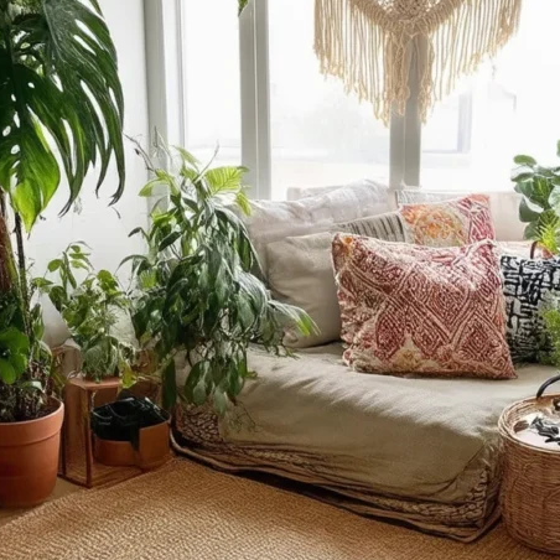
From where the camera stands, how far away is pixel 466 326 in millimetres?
2834

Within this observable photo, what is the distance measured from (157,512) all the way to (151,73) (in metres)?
1.71

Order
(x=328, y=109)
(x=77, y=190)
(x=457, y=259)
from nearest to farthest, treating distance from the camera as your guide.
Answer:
(x=77, y=190) < (x=457, y=259) < (x=328, y=109)

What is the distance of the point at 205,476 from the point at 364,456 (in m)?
0.56

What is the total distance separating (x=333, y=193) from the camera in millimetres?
3350

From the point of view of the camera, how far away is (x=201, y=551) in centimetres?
245

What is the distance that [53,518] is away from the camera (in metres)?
2.66

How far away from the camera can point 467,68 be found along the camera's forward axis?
3178 mm

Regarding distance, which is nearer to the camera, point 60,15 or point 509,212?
point 60,15

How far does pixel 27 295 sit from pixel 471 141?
154 centimetres

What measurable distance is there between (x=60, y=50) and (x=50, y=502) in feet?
4.13

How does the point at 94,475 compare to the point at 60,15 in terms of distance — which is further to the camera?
the point at 94,475

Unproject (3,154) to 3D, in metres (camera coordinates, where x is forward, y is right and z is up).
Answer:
(2.35, -0.67, 0.30)

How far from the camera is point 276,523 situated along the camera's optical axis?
2.61 m

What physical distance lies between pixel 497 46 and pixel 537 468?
1404mm

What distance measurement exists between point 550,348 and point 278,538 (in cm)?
104

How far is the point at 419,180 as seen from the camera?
3.39 meters

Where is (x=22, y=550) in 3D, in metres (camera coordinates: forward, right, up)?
(2.47, -0.66, -0.70)

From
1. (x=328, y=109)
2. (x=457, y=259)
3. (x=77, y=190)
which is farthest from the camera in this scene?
(x=328, y=109)

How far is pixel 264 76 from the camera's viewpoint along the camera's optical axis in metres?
3.54

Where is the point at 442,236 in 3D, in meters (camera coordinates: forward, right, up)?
(3.11, 0.51, 0.14)

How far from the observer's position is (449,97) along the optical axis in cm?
326

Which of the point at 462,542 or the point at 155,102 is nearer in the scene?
the point at 462,542
